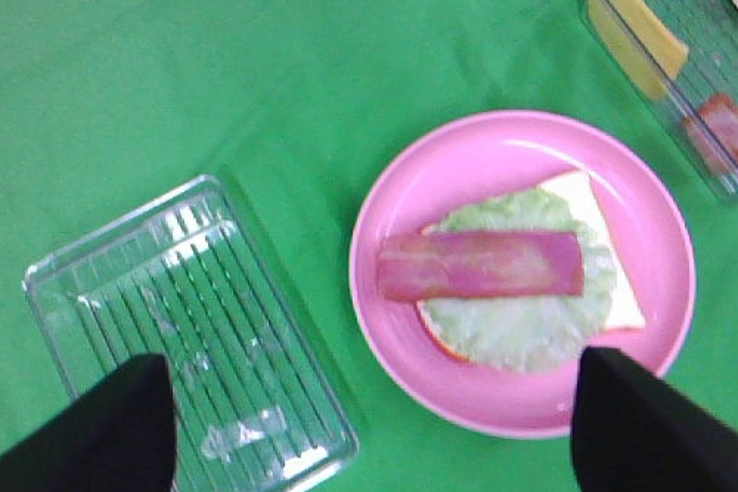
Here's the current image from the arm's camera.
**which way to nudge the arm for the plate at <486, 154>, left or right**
right

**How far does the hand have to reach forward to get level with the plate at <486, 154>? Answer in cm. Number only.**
36.7

